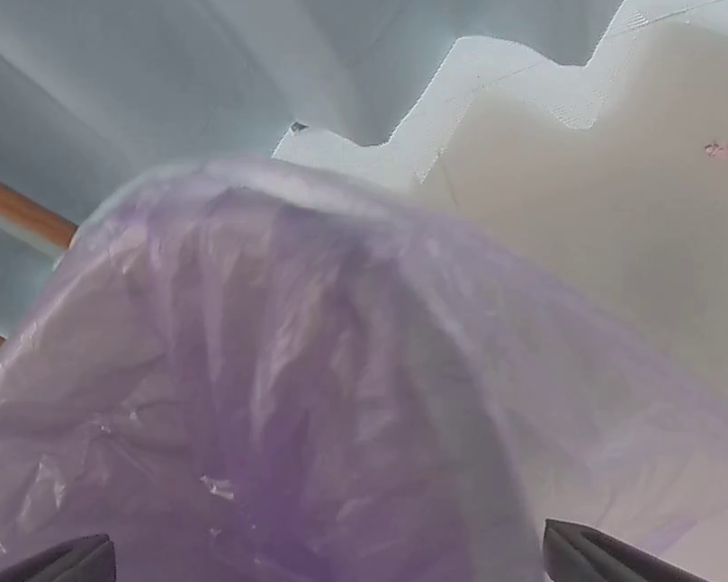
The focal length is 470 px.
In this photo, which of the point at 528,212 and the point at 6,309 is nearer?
the point at 528,212

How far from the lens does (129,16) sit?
33.0 cm

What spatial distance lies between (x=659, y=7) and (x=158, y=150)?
520 millimetres

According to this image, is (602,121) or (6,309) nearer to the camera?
(602,121)

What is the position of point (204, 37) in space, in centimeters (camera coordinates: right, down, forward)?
(-14.3, -23.5, 38.4)

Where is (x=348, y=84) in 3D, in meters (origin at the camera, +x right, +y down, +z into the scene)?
(-0.011, -0.171, 0.368)

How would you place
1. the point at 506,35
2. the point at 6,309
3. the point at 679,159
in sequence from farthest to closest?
the point at 6,309 > the point at 506,35 > the point at 679,159

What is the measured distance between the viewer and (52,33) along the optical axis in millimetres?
295

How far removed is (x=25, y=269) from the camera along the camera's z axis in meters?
0.535

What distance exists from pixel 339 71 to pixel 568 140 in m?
0.201

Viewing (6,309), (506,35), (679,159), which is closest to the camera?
(679,159)

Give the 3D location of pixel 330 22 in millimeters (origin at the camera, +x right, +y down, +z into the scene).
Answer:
(-23, -204, 326)

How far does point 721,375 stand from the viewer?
0.253m

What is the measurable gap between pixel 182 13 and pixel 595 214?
1.264ft

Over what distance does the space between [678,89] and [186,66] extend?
0.437 m

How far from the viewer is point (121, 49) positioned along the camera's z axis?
0.340m

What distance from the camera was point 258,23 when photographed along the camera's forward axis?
1.141 feet

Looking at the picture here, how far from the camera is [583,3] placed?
1.078ft

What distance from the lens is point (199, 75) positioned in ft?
1.310

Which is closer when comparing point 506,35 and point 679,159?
point 679,159

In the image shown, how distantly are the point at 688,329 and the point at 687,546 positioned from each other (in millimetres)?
137

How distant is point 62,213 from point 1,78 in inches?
5.69

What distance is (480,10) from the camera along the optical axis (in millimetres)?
397
